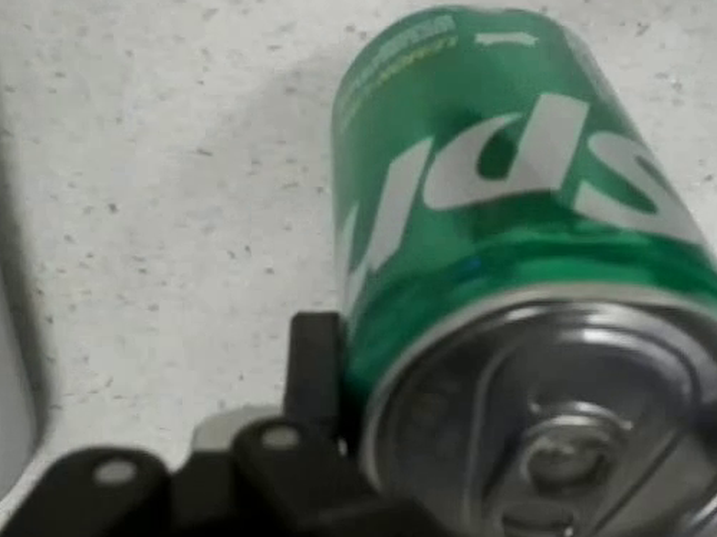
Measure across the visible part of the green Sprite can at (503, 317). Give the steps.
Actual size ≈ 5.4 cm
Endpoints: (362, 407), (682, 204)
Size in the image = √((682 − 362)² + (407 − 204)²) = 379 px
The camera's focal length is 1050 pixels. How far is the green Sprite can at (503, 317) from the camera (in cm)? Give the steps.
Distance from the camera = focal length × actual size / size in the image = 1050 × 5.4 / 379 = 15.0 cm
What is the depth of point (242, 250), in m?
0.292
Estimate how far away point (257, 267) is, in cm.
29.6
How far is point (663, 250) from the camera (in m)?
0.137
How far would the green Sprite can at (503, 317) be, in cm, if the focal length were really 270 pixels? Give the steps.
Distance from the camera = focal length × actual size / size in the image = 270 × 5.4 / 379 = 3.8 cm
